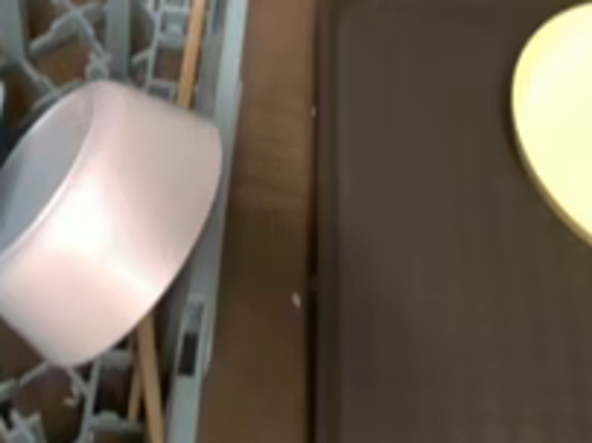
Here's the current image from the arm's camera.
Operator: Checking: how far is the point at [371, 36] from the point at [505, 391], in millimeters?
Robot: Around 218 millimeters.
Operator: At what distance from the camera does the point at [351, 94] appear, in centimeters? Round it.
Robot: 53 centimeters from the camera.
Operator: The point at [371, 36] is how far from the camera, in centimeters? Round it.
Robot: Maybe 55 centimeters.
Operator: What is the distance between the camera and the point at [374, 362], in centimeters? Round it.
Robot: The depth is 46 centimeters.
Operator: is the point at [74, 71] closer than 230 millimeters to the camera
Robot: no
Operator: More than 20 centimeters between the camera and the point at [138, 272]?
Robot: yes
